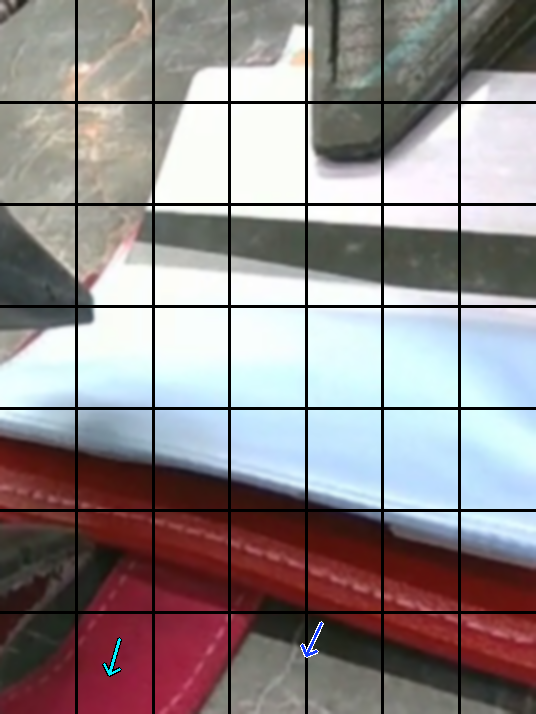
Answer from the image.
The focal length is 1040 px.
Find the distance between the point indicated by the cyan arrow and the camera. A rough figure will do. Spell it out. One hundred twenty-eight millimetres.
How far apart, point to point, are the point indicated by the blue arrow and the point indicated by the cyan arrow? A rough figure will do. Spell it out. Twenty-five millimetres.
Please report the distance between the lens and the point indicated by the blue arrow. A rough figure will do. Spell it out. One hundred thirty-one millimetres.
